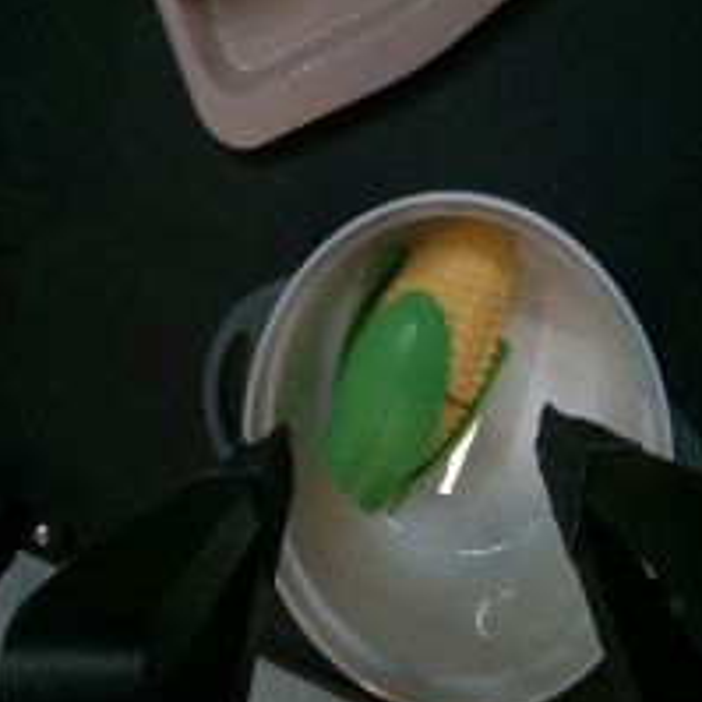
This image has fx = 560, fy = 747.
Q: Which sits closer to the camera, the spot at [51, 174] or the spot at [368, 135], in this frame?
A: The spot at [368, 135].
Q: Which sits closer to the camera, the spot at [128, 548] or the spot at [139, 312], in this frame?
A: The spot at [128, 548].
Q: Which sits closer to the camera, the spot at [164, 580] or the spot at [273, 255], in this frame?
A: The spot at [164, 580].
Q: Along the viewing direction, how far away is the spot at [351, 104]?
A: Approx. 183 millimeters.
